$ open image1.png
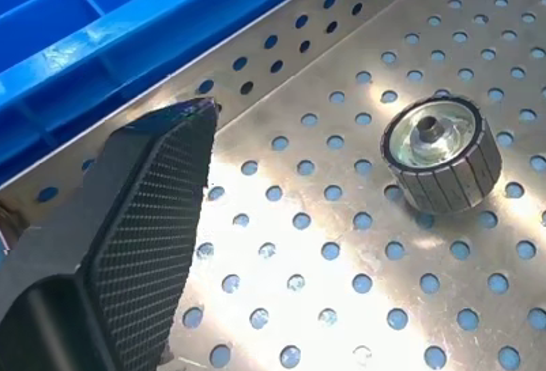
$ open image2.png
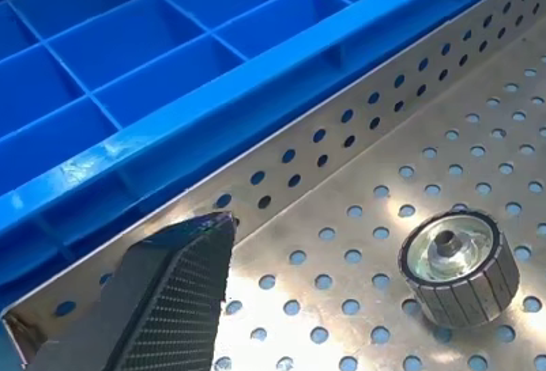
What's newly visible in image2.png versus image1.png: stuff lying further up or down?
Up

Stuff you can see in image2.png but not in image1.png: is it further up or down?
Up

